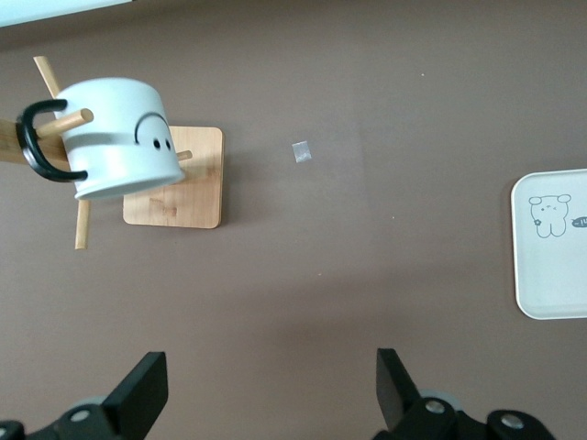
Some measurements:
Suppose you drive the end effector forward by 4.7 cm. Would you still come up short of the black loop handle? Yes or no?
Yes.
How far away from the fingertips is the cup?
22.8 cm.
In which direction and by how much should the end effector translate sideways to align with the black loop handle?
Left by 18.0 cm.
